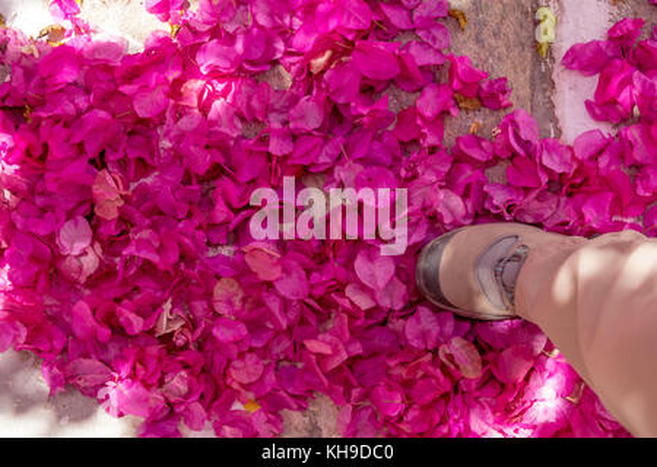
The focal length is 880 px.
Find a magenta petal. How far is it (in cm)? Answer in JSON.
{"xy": [375, 62], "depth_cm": 83.2}
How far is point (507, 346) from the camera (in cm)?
85.0
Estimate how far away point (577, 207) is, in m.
0.85
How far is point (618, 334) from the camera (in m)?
0.60
